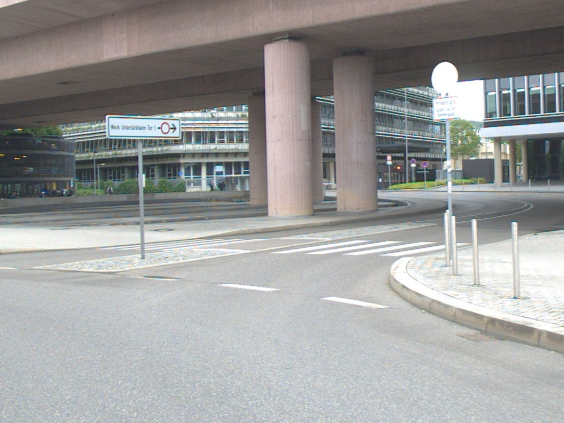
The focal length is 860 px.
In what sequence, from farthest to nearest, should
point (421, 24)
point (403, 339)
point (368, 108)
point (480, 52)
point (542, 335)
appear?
point (480, 52)
point (368, 108)
point (421, 24)
point (403, 339)
point (542, 335)

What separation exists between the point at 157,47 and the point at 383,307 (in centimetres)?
3354

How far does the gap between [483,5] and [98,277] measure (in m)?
19.8

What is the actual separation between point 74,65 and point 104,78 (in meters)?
3.66

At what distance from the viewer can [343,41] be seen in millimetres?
39550

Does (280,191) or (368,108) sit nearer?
(280,191)

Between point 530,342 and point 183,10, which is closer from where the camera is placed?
point 530,342

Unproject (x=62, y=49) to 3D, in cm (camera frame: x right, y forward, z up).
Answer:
(-1209, 4876, 856)

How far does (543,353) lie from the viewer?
812 centimetres

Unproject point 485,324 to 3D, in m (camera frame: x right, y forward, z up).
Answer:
(2.24, 9.43, -1.19)

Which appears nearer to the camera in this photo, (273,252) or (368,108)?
(273,252)

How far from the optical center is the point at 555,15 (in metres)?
33.6

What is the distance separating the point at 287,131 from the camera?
124 ft

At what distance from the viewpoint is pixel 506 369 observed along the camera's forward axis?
7.43 metres

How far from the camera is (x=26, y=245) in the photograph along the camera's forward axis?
28.0m

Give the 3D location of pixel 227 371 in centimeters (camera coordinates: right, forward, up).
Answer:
(-47, 772, -133)

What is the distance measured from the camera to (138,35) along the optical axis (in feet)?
145

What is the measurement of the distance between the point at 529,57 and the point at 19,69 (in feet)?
96.4

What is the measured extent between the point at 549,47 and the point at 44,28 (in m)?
27.8

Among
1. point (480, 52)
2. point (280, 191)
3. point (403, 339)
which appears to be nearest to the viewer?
point (403, 339)

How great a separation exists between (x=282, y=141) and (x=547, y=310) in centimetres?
2870

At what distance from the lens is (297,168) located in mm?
37806

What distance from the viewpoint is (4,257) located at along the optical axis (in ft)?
82.1
